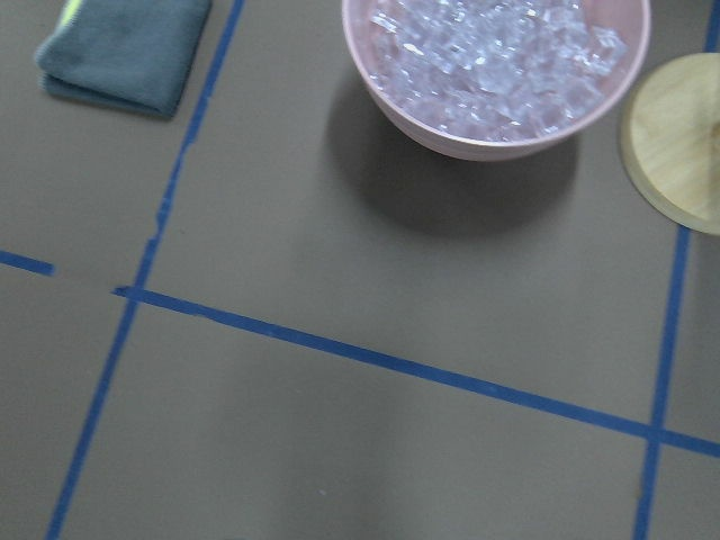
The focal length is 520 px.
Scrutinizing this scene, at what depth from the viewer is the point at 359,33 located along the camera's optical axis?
36.3 cm

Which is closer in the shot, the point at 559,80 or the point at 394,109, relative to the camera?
the point at 394,109

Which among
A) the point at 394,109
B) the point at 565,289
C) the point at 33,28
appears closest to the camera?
the point at 394,109

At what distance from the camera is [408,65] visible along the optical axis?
0.38 meters

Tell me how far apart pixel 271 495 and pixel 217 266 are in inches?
6.93

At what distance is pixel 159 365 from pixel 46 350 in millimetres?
90

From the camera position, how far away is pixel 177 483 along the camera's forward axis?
1.237 feet

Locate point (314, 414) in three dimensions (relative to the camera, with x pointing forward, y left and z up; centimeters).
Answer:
(38.4, 3.5, -10.8)

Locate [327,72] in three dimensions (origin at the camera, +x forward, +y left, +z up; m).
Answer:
(0.444, 0.029, 0.167)

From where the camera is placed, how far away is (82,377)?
396 mm

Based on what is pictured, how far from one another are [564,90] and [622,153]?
89 millimetres

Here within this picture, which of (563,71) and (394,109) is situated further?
(563,71)

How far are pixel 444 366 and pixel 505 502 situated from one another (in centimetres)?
10.2

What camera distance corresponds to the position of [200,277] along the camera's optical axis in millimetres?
409

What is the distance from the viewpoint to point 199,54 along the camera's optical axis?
452 millimetres

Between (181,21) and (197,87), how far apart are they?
2.23 inches

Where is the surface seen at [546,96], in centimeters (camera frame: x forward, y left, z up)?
(37.0, -13.1, 12.3)

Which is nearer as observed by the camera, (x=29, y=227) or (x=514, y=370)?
(x=514, y=370)

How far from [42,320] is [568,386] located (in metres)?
0.41

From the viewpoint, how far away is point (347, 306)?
400 mm

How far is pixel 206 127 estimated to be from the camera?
437 mm

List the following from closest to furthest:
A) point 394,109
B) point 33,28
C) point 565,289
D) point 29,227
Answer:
point 394,109
point 565,289
point 29,227
point 33,28

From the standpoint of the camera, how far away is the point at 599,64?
0.36 meters
